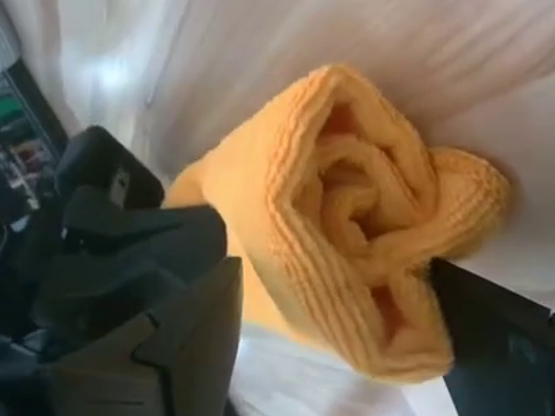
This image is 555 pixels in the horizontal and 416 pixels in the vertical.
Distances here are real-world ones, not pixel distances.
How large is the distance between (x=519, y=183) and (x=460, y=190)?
0.035ft

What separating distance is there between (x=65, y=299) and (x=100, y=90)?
138mm

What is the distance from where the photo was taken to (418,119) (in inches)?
3.56

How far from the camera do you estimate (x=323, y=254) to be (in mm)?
91

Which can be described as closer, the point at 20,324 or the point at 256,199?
the point at 256,199

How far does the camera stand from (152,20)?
0.167 meters

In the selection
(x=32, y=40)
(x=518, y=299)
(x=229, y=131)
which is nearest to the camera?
(x=518, y=299)

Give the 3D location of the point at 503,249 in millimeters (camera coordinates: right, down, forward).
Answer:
(46, 8, 90)

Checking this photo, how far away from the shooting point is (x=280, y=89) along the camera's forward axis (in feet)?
0.411

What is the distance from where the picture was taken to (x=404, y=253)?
9.4cm

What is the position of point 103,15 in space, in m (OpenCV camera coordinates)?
(-0.081, -0.090, 0.207)

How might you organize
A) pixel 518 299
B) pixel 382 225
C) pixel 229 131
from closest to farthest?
pixel 518 299, pixel 382 225, pixel 229 131

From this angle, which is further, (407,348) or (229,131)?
(229,131)

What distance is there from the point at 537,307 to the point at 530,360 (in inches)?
0.52

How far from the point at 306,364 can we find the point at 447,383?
12.9cm

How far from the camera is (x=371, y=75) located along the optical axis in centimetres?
9.6

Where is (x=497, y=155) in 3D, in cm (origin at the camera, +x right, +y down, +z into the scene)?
(4.1, -1.0, 8.2)

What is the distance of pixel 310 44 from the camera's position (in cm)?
10.7

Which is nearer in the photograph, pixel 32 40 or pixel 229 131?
pixel 229 131

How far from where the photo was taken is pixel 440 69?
82 millimetres

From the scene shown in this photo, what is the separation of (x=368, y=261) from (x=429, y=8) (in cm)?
5.1

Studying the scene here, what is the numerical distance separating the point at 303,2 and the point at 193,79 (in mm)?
73

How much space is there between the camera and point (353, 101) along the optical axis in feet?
0.298
